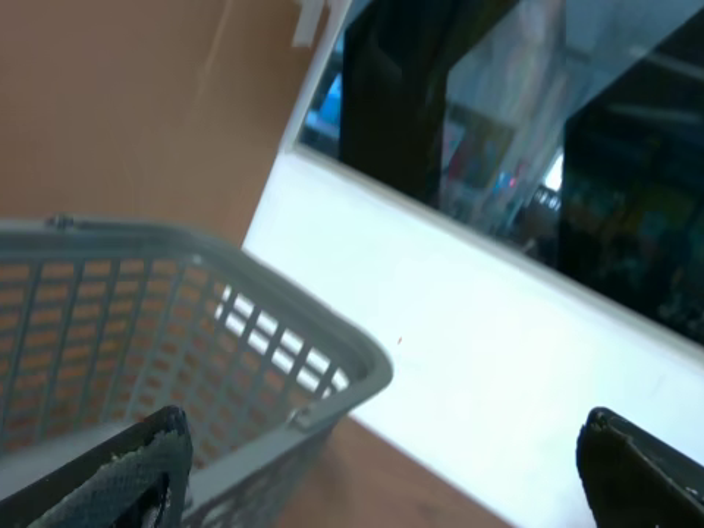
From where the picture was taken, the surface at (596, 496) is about 8.5 cm away.
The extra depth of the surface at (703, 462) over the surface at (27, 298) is 19.5 cm.
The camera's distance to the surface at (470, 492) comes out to 75.4 cm.
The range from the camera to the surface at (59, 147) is 52.4 cm.
